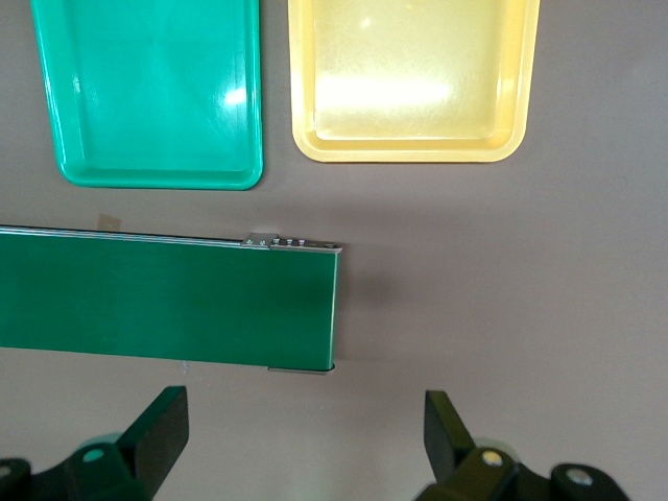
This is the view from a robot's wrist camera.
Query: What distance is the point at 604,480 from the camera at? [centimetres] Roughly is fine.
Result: 9 centimetres
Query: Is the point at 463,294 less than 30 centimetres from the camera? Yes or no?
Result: no
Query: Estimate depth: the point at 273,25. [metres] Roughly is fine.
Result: 0.46 metres
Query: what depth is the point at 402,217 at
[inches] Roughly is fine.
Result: 20 inches
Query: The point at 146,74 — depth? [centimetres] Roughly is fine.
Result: 48 centimetres
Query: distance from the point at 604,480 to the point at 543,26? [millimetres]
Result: 499 millimetres
